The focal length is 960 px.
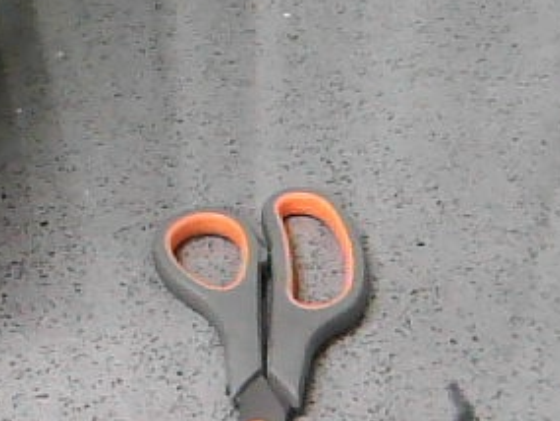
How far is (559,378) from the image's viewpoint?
1.064 ft

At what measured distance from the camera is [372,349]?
33.2cm

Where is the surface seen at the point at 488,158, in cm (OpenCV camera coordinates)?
(8.5, -2.1, 41.3)

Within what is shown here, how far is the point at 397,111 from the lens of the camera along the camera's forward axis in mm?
439

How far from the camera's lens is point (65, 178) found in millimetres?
399

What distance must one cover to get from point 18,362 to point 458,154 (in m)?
0.20

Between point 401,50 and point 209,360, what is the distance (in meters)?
0.21

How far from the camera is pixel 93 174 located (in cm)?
40.2

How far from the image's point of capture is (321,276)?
1.173 feet

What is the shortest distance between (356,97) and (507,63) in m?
0.07

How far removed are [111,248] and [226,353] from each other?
76 mm

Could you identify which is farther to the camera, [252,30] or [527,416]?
[252,30]

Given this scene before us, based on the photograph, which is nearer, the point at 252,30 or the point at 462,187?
the point at 462,187

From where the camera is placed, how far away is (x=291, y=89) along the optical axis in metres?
0.45

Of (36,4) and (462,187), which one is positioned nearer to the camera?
(462,187)

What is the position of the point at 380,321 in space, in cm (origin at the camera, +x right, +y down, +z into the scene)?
(3.4, 3.9, 34.1)

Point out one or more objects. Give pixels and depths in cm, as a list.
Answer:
- scissors (262, 386): 30.7 cm
- grey speckled counter (539, 89): 45.1 cm

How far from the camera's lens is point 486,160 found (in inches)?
16.23
